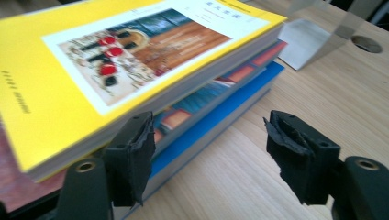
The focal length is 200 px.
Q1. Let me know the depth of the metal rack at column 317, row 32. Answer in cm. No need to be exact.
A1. approximately 33 centimetres

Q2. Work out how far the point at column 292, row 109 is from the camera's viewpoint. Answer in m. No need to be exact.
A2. approximately 0.22 metres

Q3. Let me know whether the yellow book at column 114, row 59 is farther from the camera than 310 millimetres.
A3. no

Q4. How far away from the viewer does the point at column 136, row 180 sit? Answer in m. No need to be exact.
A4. approximately 0.07 metres

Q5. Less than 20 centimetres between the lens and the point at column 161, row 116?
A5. yes

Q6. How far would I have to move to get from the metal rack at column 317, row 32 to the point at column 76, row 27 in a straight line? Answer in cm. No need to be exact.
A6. approximately 35 centimetres

